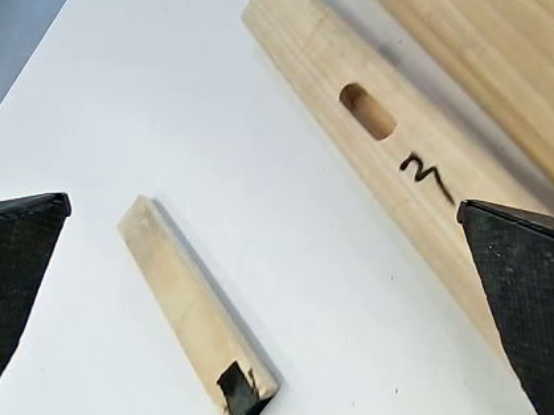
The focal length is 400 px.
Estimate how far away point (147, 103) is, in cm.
28.5
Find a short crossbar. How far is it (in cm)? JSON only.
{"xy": [198, 313], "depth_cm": 18.6}
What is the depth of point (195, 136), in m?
0.243
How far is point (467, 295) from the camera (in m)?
0.122
